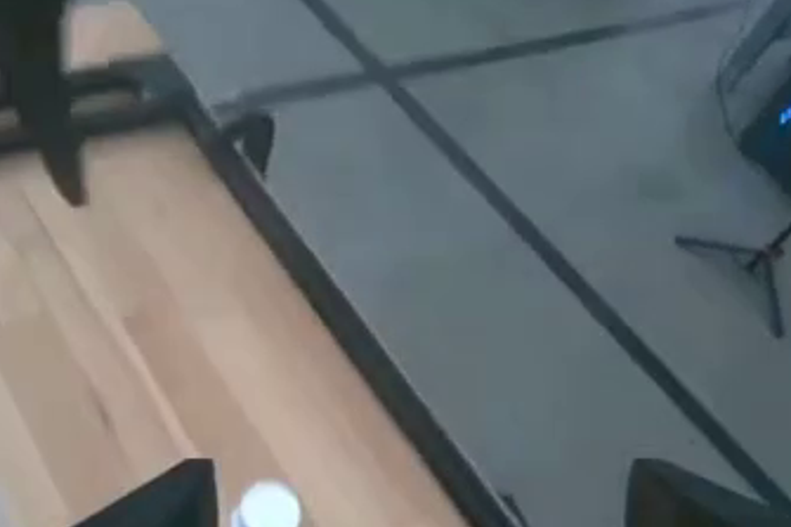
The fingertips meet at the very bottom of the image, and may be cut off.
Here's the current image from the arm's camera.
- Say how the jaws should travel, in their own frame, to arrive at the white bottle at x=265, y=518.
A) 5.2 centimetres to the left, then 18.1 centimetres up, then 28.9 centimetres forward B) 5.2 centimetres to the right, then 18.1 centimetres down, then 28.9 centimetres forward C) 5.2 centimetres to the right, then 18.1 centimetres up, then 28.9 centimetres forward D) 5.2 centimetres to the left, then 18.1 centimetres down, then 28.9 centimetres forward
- D
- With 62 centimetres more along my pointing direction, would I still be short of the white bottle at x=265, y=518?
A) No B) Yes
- A
